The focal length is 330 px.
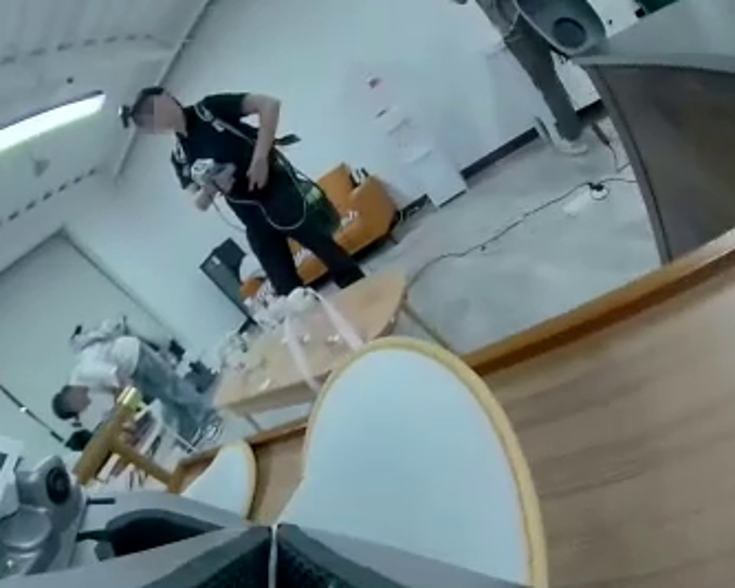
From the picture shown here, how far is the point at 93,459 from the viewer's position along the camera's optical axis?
29.1 cm

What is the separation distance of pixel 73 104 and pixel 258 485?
288.1cm

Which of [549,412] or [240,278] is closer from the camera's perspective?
[549,412]

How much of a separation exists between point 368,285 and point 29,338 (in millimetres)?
3458

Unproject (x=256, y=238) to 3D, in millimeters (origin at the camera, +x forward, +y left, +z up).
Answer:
(1600, 533, 286)

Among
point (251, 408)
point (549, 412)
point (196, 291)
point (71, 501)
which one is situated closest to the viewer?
point (71, 501)

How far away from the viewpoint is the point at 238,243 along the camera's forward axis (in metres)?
3.73

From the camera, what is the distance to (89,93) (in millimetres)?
1852

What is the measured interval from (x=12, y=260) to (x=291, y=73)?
3249 mm

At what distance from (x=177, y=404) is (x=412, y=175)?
274.7 cm

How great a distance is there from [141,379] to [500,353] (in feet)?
7.67

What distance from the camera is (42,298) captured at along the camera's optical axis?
7.988ft

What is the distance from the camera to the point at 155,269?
3447 mm

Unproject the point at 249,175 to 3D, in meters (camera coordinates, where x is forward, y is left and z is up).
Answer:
(1.413, 0.493, 0.543)

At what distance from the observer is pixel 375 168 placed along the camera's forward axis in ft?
10.06

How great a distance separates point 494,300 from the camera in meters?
1.46

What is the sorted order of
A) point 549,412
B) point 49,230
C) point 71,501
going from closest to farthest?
point 71,501 < point 549,412 < point 49,230

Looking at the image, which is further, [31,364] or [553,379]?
[31,364]

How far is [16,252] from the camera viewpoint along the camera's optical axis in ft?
7.38

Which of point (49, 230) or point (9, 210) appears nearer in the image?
point (9, 210)

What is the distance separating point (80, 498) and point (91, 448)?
0.989ft

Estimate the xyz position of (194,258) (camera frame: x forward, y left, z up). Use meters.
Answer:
(3.941, 2.172, 0.529)

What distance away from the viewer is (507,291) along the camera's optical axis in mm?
1447
